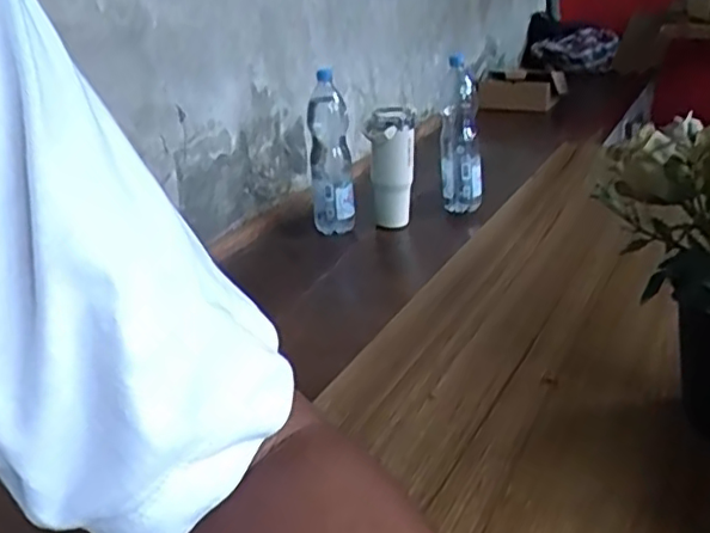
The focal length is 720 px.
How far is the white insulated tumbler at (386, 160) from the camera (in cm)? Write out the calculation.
Endpoints: (389, 107), (389, 229)
Actual size: about 26.3 cm
Apparent size = 229 - 107 = 122 px
Distance from the camera = focal length * actual size / apparent size = 720 * 26.3 / 122 = 155.2 cm
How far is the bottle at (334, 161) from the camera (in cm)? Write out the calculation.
Endpoints: (325, 67), (335, 234)
Actual size: about 35.5 cm
Apparent size = sqrt((335 - 325)^2 + (234 - 67)^2) = 167 px
Distance from the camera = focal length * actual size / apparent size = 720 * 35.5 / 167 = 153.1 cm
